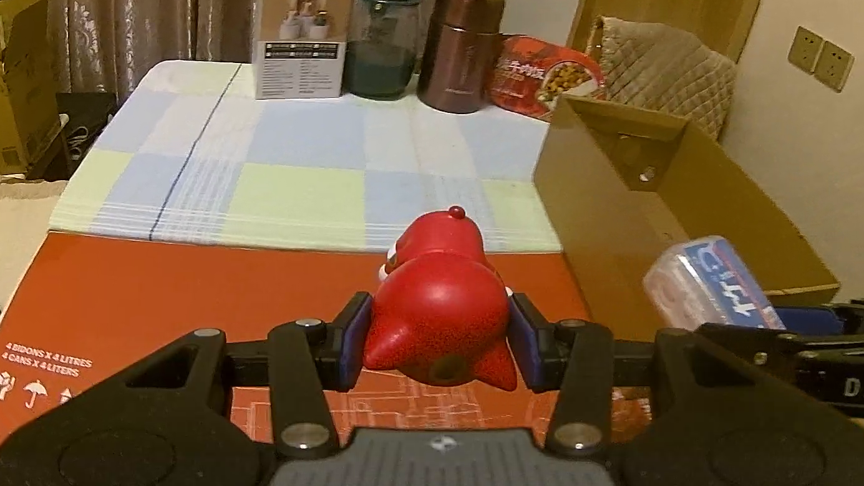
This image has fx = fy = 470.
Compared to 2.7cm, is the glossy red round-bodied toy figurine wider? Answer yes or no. yes
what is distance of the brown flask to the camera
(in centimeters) 67.7cm
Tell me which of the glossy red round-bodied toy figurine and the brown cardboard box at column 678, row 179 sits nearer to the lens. the glossy red round-bodied toy figurine
